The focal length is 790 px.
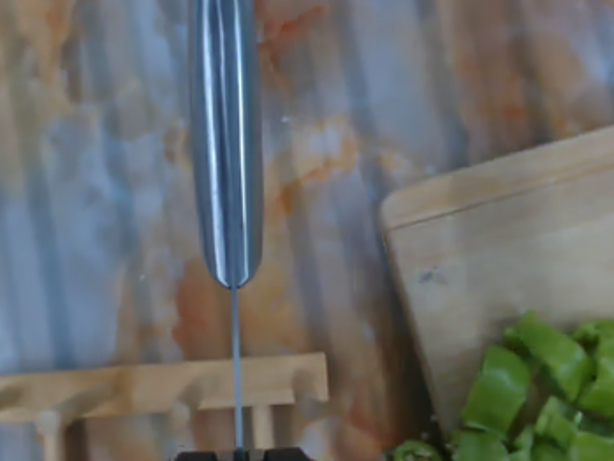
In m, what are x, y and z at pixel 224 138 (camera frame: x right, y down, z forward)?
(-0.017, -0.020, 0.168)

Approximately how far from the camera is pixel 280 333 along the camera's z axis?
14.71 inches

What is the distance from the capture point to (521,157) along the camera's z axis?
37.0cm

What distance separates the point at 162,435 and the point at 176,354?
38mm

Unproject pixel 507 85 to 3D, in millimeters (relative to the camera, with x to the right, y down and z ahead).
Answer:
(95, -69, 391)

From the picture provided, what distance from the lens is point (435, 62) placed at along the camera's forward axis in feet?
1.283

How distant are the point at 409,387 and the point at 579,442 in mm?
75

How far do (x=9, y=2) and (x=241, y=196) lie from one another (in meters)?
0.276

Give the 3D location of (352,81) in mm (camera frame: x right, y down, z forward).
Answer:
(22, -72, 389)

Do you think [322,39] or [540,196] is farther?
[322,39]

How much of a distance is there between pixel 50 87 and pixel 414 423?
237 mm

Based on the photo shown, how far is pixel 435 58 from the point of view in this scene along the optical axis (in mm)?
391

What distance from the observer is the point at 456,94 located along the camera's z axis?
39.0cm

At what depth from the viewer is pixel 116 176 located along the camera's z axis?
380mm

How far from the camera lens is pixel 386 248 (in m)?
0.375

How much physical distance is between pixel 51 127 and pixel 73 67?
0.031m

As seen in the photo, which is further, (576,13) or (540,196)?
(576,13)

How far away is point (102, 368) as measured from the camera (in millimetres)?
360

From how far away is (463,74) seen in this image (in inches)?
15.39

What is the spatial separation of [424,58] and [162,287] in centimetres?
16.7
